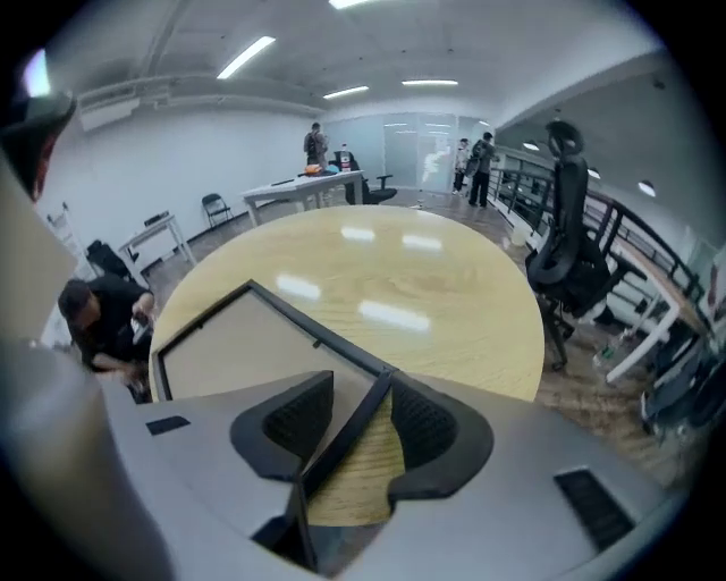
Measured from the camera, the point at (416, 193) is 169.6in away.
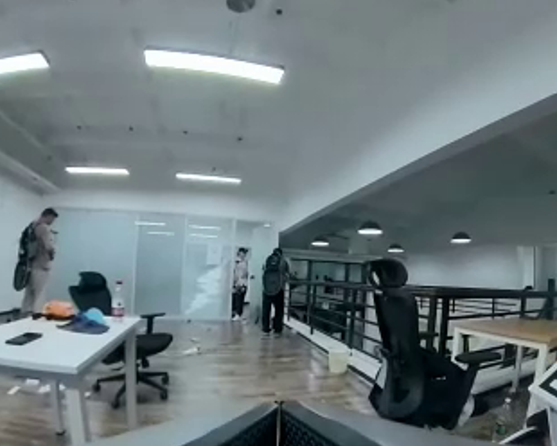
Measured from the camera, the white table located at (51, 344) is 30.7in away.
